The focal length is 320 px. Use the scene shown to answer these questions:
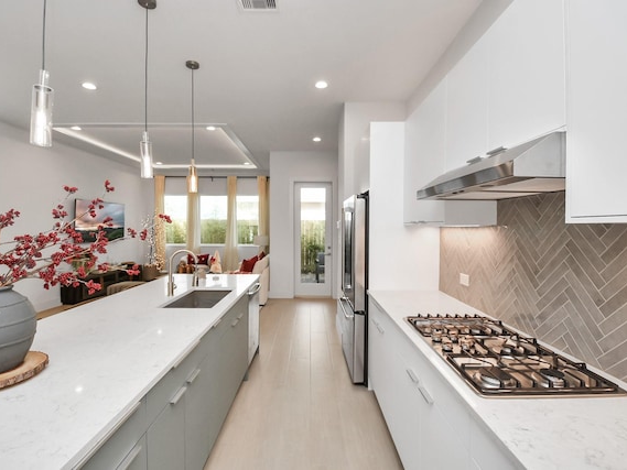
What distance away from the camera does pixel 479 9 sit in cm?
225

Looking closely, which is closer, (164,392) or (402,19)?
(164,392)

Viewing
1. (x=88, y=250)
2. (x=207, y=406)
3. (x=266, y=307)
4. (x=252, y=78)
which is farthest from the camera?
(x=266, y=307)

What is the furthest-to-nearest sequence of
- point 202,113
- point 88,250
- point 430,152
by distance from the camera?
point 202,113
point 430,152
point 88,250

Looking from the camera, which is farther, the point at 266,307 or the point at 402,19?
the point at 266,307

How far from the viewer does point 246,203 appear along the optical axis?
8.30 meters

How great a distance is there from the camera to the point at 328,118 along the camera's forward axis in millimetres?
4412

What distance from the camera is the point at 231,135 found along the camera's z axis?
5.18m

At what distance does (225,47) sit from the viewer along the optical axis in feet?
8.81

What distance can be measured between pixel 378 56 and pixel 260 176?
17.9 ft

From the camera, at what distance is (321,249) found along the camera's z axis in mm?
6216

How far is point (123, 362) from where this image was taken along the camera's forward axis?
1142mm

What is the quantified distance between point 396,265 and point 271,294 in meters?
3.89

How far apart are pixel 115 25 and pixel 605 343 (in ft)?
11.3

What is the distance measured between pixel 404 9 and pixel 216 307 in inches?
94.3

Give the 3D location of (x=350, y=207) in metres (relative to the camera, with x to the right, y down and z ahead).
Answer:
(0.34, -0.25, 2.94)

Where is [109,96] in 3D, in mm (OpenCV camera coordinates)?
(-2368, -1610, 3662)

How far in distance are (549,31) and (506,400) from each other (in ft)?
3.93

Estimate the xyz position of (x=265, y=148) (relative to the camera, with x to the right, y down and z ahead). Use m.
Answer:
(-0.92, -1.64, 6.01)

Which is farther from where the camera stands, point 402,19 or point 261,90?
point 261,90

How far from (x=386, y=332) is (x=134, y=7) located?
278 centimetres

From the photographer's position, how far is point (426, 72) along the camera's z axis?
3180mm

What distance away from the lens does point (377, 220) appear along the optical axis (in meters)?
2.62
